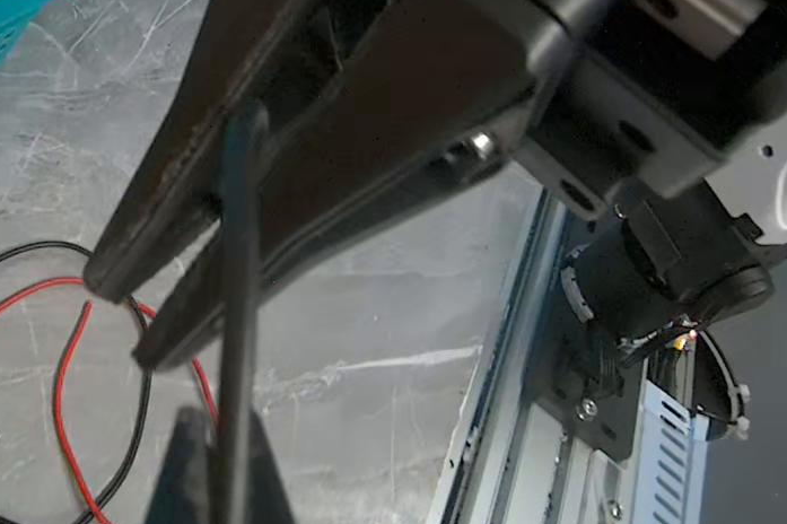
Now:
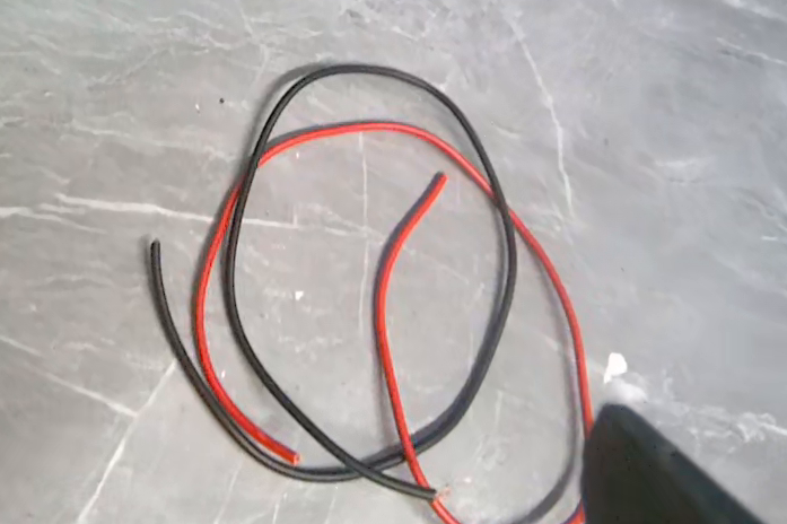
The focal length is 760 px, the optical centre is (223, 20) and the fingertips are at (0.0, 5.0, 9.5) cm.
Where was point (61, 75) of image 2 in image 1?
out of view
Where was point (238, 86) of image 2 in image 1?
out of view
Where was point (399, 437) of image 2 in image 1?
[86, 503]
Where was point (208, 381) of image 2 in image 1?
out of view
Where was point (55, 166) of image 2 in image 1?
out of view
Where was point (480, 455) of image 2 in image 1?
[149, 485]
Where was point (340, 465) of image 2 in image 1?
out of view
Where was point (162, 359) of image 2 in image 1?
out of view
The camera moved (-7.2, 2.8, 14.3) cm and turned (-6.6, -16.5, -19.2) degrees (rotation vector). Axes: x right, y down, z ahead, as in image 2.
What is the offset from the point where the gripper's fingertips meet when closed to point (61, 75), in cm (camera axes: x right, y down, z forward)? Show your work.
In image 1: out of view, so can't triangulate
Depth ~ 26.5 cm
Right of the camera = (x - centre x) * depth / focal length = (61 - 223) * 26.5 / 760 = -5.6 cm
Down from the camera = (y - centre y) * depth / focal length = (75 - 20) * 26.5 / 760 = 1.9 cm
Offset = (right, down, depth) - fingertips = (-5.6, 1.9, 26.5) - (0.0, 5.0, 9.5) = (-5.6, -3.1, 17.0) cm
Would the fingertips close on that exact spot? no
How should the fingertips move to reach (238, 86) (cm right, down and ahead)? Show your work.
In image 1: out of view, so can't triangulate
Depth ~ 28.3 cm
Right of the camera ~ 0.6 cm
Down from the camera ~ 2.3 cm
Offset = (right, down, depth) - fingertips = (0.6, 2.3, 28.3) - (0.0, 5.0, 9.5) = (0.6, -2.7, 18.8) cm
Would the fingertips close on that exact spot? no
